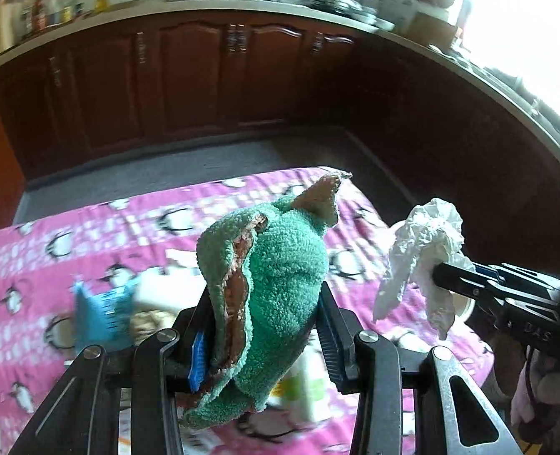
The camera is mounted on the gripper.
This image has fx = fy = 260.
How far does the camera sit from the green fluffy cloth near (x=274, y=288)?
=> Roughly 93 mm.
Depth reading at the tissue near (x=420, y=255)?
=> Roughly 162 mm.
What's the camera depth reading for the blue wrapper near (x=103, y=309)?
=> Roughly 203 mm.
From the camera, how far is the pink penguin-print table near (x=63, y=218)?
=> Roughly 300 mm.
